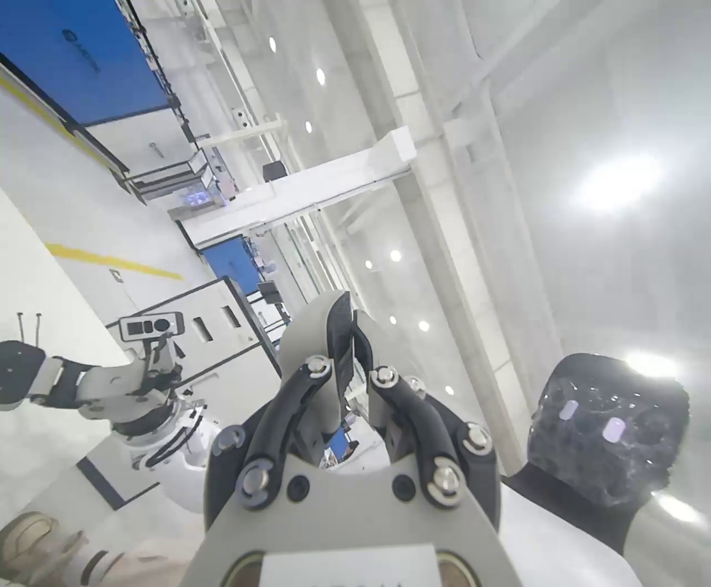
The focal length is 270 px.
Prompt: Quick one: how much further out is the point at column 231, row 209 than the point at column 119, row 133?
(1) 1.16 m
(2) 1.69 m
Response: (2) 1.69 m

Prompt: Quick one: how much further out is the point at column 163, row 133 than the point at column 576, row 90?
(1) 0.29 m
(2) 0.55 m
Response: (2) 0.55 m

Prompt: Quick one: how much further out is the point at column 269, row 99 than the point at column 478, row 53?
(1) 0.58 m
(2) 2.12 m
(3) 0.30 m
(4) 1.11 m
Response: (2) 2.12 m

Prompt: Less than 3 m between the lens and the point at column 269, row 342?
(1) No
(2) Yes
Response: (2) Yes

Prompt: The point at column 231, row 209 to the point at column 269, row 99, how far?
(1) 2.32 m
(2) 3.34 m
(3) 1.61 m
(4) 4.80 m
Response: (1) 2.32 m

Prompt: For the log: distance between the point at column 576, row 90 and the point at column 478, row 53?
(1) 2.93 m
(2) 5.01 m
(3) 1.01 m
(4) 1.72 m
Response: (3) 1.01 m

Prompt: how far is it the point at column 119, row 133 to the point at column 269, row 342
(1) 2.54 m
(2) 3.76 m
Response: (1) 2.54 m

